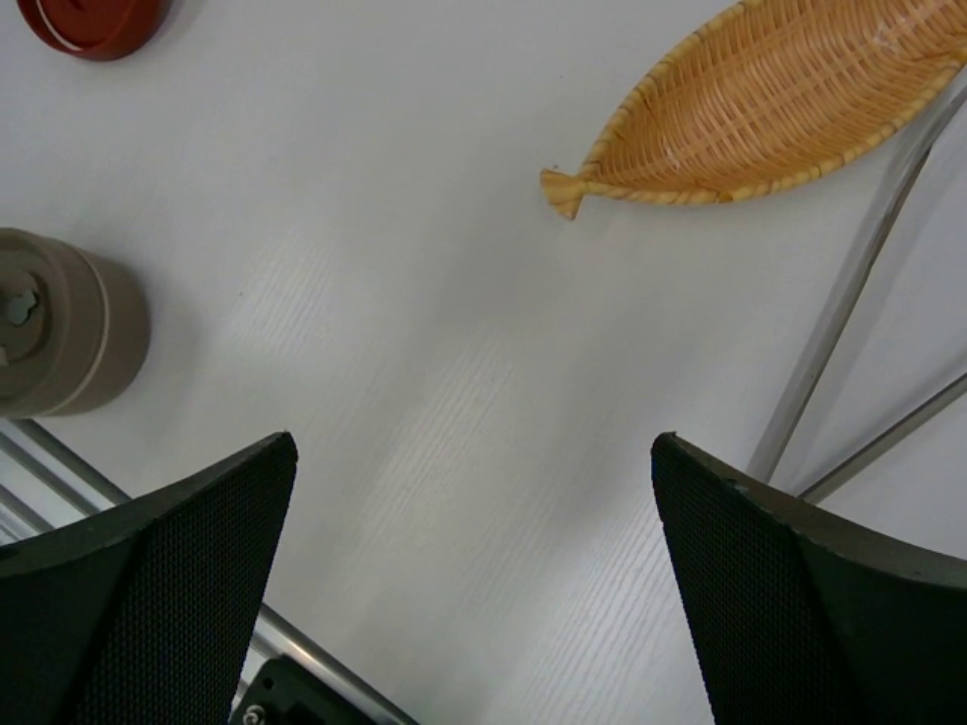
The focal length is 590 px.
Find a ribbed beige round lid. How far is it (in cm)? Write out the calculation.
Location: (71, 308)
Edge pixels: (74, 248), (74, 411)
Size in the image = 411 - 248 = 163 px
Real size ≈ 10.2 cm
Distance = focal length * real size / size in the image = 590 * 10.2 / 163 = 36.9 cm
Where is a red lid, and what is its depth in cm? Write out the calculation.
Location: (85, 29)
Edge pixels: (33, 30), (154, 30)
Size in the image = 154 - 33 = 121 px
Real size ≈ 8.6 cm
Distance = focal length * real size / size in the image = 590 * 8.6 / 121 = 41.9 cm
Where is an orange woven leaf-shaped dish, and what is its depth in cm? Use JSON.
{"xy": [783, 89], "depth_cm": 33.0}
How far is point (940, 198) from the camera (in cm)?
32.1
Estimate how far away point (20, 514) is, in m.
0.408
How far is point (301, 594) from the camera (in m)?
0.367
